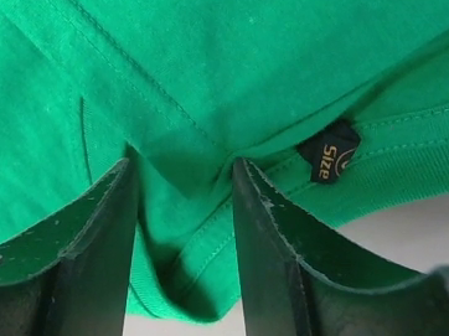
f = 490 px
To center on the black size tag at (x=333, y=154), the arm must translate right.
